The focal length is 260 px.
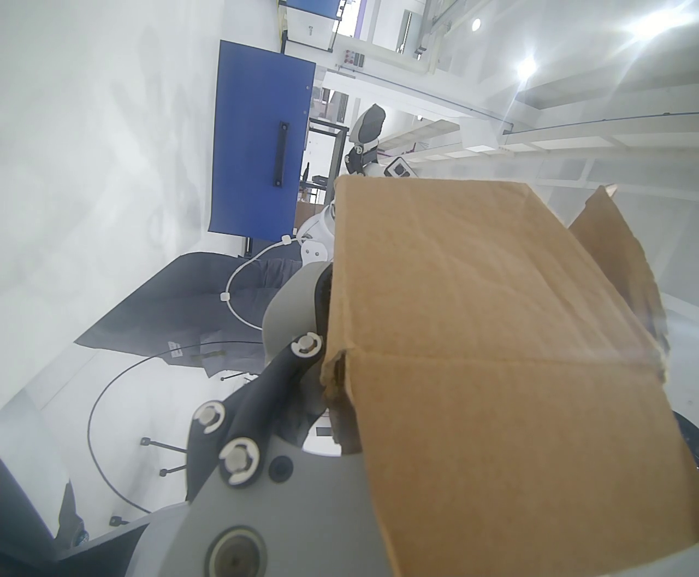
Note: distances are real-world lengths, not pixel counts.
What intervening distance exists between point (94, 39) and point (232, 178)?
0.404 m

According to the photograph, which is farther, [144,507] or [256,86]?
[144,507]

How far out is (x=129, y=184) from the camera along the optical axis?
25.8cm

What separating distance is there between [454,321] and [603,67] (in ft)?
20.128

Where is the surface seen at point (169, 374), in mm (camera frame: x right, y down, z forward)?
(-1416, 714, 2121)

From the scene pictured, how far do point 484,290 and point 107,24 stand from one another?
33.0 cm

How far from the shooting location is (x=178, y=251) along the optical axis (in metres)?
0.414

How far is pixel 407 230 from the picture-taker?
0.092 meters

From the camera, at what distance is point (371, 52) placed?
15.136ft

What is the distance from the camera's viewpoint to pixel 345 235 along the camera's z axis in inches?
3.53

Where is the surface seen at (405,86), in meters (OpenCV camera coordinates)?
(1.255, -3.847, 4.843)

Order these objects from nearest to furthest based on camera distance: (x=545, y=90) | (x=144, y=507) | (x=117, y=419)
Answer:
(x=117, y=419), (x=144, y=507), (x=545, y=90)

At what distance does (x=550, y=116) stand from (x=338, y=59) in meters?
4.164

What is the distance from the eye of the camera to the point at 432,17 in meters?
4.581

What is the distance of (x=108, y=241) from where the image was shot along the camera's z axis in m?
0.239

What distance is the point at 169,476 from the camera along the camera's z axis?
6.600ft

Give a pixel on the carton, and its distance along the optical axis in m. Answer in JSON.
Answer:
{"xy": [491, 349], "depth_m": 0.063}

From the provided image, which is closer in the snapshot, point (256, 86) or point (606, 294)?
point (606, 294)
